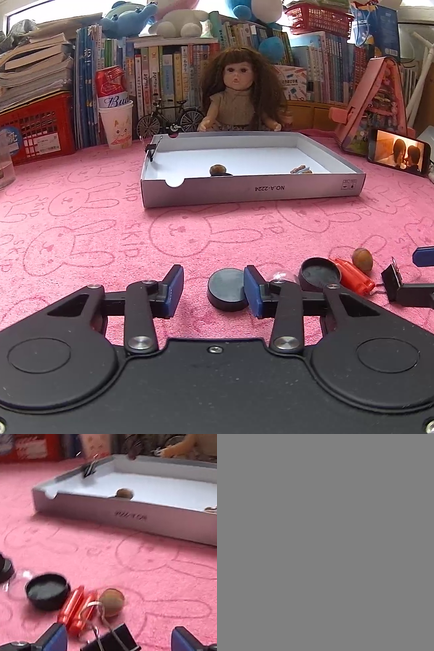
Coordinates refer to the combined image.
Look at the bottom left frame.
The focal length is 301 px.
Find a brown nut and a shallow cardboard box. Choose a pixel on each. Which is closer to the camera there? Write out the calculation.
Brown nut: at (112, 602), depth ≈ 20.9 cm
Shallow cardboard box: at (162, 519), depth ≈ 30.8 cm
Compare the depths: 20.9 < 30.8
Closer: brown nut
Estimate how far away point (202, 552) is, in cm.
28.8
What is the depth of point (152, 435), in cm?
64.2
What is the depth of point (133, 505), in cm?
31.8
